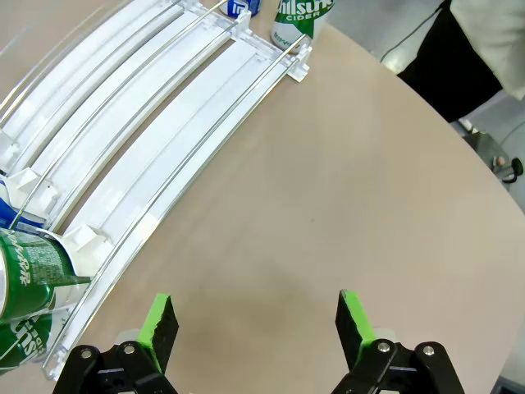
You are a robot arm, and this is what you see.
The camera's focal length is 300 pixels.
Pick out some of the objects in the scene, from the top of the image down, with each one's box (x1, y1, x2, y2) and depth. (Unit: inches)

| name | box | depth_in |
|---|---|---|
| green and white can | [272, 0, 335, 49] | 9.9 |
| white can rack | [0, 0, 311, 379] | 9.5 |
| green and white can | [0, 228, 90, 323] | 4.8 |

